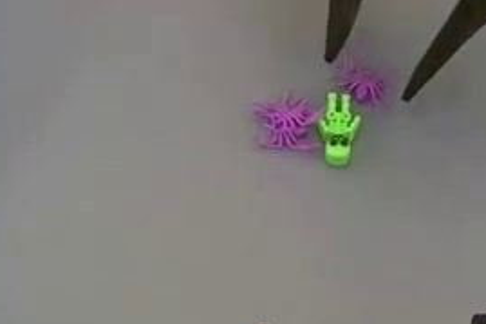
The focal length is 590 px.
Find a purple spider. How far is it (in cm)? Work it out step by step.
Position in the image: (286, 116)
Endpoints: (261, 123), (315, 123)
Size in pixels = 315 - 261 = 54 px
True size ≈ 2.5 cm
Depth = focal length * true size / size in pixels = 590 * 2.5 / 54 = 27.3 cm
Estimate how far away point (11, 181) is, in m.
0.251
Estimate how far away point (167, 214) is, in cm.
25.1
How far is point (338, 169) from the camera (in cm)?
26.7
